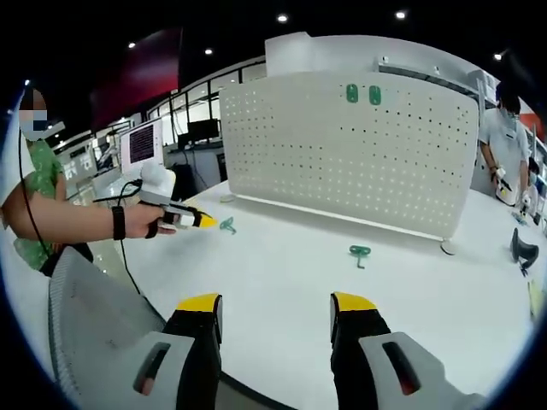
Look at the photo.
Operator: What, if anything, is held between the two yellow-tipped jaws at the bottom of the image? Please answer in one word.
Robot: Nothing
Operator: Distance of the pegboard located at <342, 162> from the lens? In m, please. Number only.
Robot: 0.394
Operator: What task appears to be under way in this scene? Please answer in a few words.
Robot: Handling small green hooks
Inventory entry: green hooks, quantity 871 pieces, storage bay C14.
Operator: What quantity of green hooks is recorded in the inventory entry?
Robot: The recorded quantity is 871 pieces.
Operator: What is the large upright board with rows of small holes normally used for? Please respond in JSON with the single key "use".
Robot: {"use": "hanging tools and other items on hooks or pegs"}
